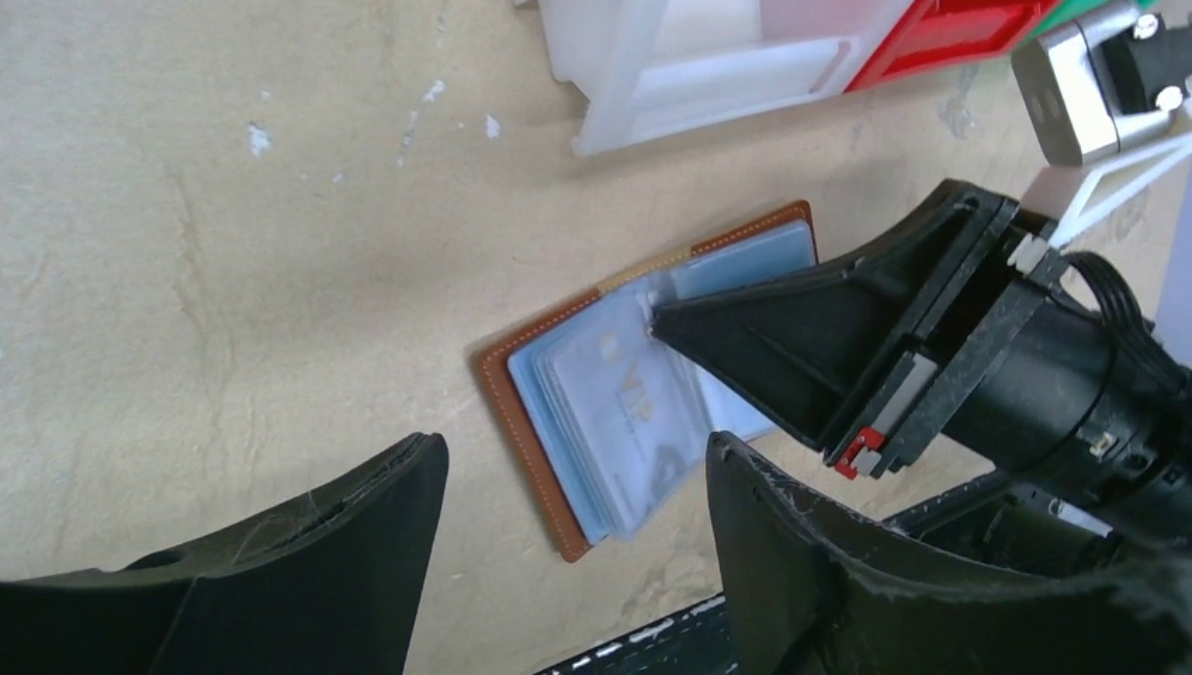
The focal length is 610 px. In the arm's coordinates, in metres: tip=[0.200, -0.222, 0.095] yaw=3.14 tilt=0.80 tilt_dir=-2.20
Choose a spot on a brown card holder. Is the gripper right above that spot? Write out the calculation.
Brown card holder: pixel (489, 359)
Going straight down, the gripper lands at: (462, 370)
Gap right in the image ≈ 0.009 m
Gap up in the image ≈ 0.003 m
Image right, in the arm's axes = (cos(yaw), sin(yaw)) = (cos(3.14), sin(3.14)) = (-1.000, 0.002)
Image up, in the arm's axes = (-sin(yaw), cos(yaw)) = (-0.002, -1.000)
Move = gap right · image right + gap up · image up = 0.009 · (-1.000, 0.002) + 0.003 · (-0.002, -1.000) = (-0.009, -0.003) m
New position = tip + move = (0.200, -0.222) + (-0.009, -0.003) = (0.191, -0.225) m
Length of the move = √((-0.009)² + (-0.003)²) = 0.009 m
Lined up (within 0.02 m)? 0.009 < 0.02, so yes
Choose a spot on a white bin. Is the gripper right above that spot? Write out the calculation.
White bin: pixel (676, 63)
Going straight down, the gripper lands at: (462, 370)
Gap right in the image ≈ 0.055 m
Gap up in the image ≈ 0.101 m
Image right, in the arm's axes = (cos(yaw), sin(yaw)) = (cos(3.14), sin(3.14)) = (-1.000, 0.002)
Image up, in the arm's axes = (-sin(yaw), cos(yaw)) = (-0.002, -1.000)
Move = gap right · image right + gap up · image up = 0.055 · (-1.000, 0.002) + 0.101 · (-0.002, -1.000) = (-0.055, -0.101) m
New position = tip + move = (0.200, -0.222) + (-0.055, -0.101) = (0.145, -0.323) m
Length of the move = √((-0.055)² + (-0.101)²) = 0.115 m
Lined up (within 0.02 m)? 0.115 ≥ 0.02, so no
